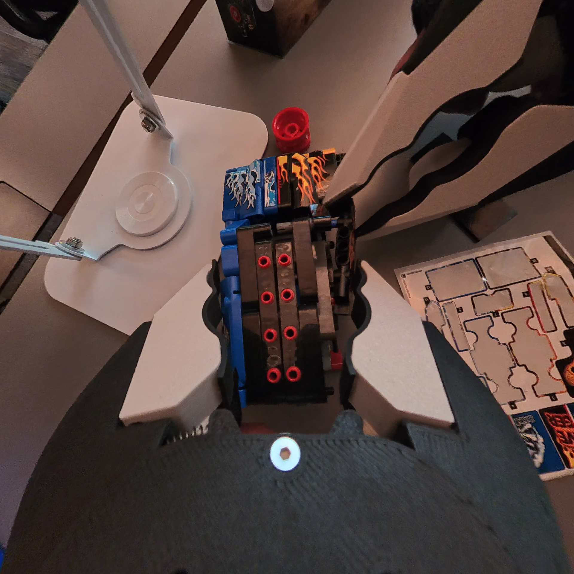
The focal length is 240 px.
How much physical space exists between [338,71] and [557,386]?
29.4cm

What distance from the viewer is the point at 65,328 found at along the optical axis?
0.22 metres

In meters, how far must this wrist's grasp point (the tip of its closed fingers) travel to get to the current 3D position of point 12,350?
0.28

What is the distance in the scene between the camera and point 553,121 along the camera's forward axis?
98mm

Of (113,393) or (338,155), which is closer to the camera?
(113,393)

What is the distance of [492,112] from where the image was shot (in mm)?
112

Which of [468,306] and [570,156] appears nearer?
[570,156]

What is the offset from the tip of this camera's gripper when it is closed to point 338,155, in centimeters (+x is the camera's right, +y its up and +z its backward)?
(3.2, 6.8, -0.1)

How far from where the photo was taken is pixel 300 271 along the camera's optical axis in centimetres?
10.6

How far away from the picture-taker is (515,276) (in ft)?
0.54

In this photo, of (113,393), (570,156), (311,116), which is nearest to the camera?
(113,393)

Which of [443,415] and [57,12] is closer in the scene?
[443,415]

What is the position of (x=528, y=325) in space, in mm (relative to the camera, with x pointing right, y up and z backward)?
(160, -25, -160)

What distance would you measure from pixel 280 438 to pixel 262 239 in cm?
8.2

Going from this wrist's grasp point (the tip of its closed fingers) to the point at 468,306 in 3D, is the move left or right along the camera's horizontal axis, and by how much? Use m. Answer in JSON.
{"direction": "right", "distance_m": 0.126}

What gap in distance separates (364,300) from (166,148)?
0.784 feet

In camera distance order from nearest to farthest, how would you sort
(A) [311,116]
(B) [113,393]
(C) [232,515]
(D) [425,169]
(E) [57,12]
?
(C) [232,515], (B) [113,393], (D) [425,169], (A) [311,116], (E) [57,12]

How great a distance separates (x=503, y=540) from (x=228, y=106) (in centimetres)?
30.6

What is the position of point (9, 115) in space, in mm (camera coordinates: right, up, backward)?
(-333, 206, -289)

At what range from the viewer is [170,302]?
9.8cm

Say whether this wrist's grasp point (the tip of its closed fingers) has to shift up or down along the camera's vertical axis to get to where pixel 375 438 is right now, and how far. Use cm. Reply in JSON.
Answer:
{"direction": "down", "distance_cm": 4.8}

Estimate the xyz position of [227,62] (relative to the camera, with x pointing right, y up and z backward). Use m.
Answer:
(-0.061, 0.227, -0.244)

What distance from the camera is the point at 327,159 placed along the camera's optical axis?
0.470ft

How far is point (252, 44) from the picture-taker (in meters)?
0.24

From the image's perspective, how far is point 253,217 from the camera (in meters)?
0.14

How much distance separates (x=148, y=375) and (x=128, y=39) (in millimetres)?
396

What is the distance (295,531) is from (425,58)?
14.7 centimetres
